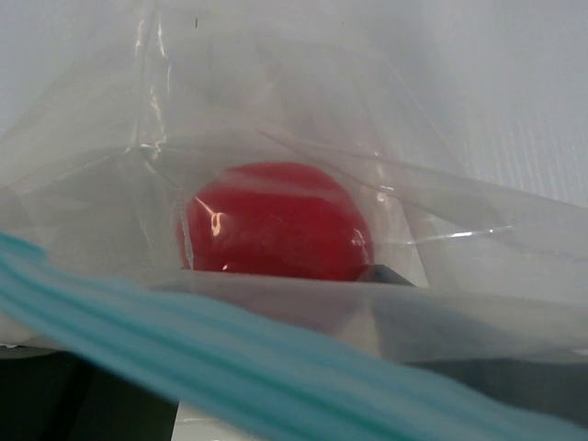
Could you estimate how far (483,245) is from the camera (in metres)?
0.186

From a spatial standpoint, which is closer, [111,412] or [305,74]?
[111,412]

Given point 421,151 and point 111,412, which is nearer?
point 111,412

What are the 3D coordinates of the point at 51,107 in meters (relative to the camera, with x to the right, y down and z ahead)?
(-0.123, -0.059, 0.181)

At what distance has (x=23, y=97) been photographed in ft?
0.592

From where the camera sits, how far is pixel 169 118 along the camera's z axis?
182 millimetres

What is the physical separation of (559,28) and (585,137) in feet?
0.176

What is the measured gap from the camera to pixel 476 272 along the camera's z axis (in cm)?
18.7

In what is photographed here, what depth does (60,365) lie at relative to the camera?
5.6cm

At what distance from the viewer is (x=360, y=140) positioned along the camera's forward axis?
178mm

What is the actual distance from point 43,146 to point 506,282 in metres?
0.251

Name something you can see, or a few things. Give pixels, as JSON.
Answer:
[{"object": "red round fruit", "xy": [277, 225]}]

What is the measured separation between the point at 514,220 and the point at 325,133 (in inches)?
4.17

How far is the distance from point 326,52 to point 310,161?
5.3 cm

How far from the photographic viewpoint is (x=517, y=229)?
0.183 metres

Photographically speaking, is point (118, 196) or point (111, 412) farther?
point (118, 196)

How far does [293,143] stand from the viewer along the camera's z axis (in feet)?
0.593

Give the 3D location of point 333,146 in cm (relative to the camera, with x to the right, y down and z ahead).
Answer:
(2.0, -3.9, 18.0)
